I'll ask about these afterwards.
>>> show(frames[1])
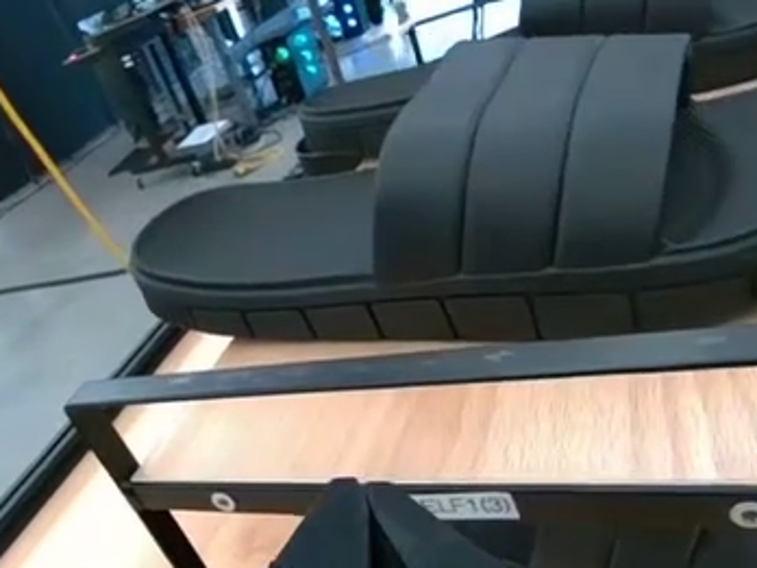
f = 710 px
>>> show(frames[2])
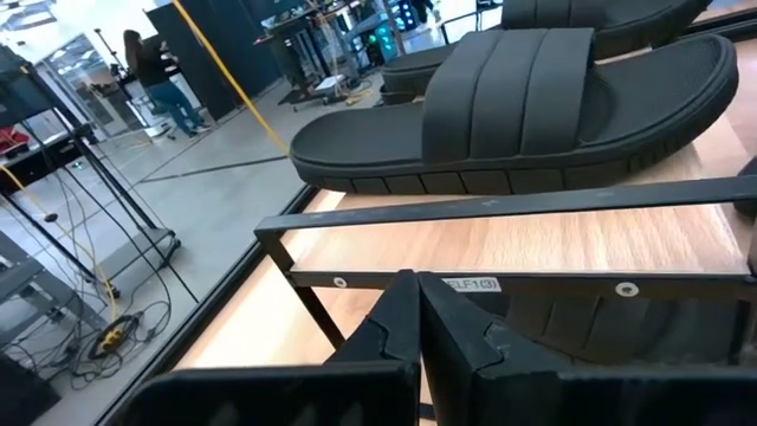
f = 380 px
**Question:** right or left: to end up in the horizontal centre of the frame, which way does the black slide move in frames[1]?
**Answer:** left

